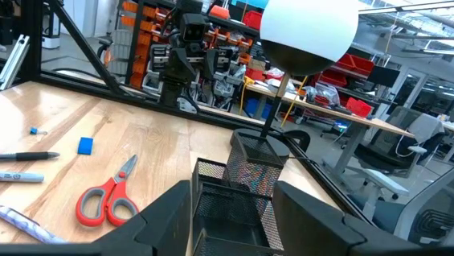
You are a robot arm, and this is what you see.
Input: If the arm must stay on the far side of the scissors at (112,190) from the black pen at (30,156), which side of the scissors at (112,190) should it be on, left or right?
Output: right
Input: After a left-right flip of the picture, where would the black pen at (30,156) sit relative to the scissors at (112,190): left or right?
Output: right
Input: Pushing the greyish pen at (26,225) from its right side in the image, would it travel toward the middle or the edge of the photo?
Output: the edge
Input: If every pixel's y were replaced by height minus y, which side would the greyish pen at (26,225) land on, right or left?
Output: left
